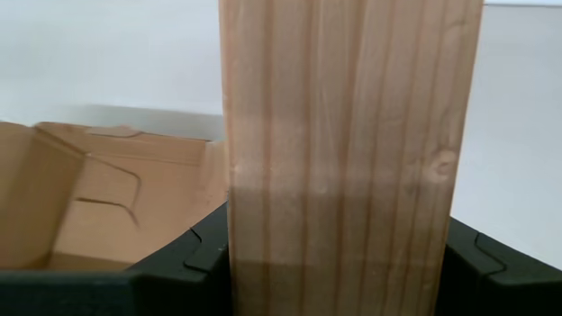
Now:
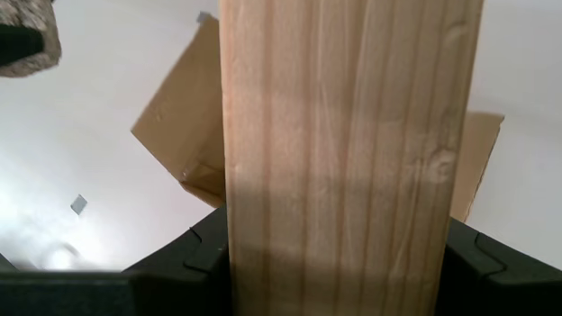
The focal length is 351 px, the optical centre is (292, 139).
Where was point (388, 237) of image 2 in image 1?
moved
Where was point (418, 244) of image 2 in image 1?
moved
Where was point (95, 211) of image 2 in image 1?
out of view
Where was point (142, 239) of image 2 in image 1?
out of view
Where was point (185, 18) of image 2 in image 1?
out of view
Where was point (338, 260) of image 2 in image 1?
moved
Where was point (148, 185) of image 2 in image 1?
out of view
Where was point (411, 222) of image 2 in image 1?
moved
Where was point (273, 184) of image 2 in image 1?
moved
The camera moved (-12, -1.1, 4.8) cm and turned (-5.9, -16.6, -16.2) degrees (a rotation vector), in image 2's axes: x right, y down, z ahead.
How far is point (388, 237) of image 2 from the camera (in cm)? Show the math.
Same point in image 1: it moved, so can't triangulate
Depth by eye ≈ 6.6 cm
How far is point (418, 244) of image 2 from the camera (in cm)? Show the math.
Same point in image 1: it moved, so can't triangulate
Depth by eye ≈ 6.6 cm
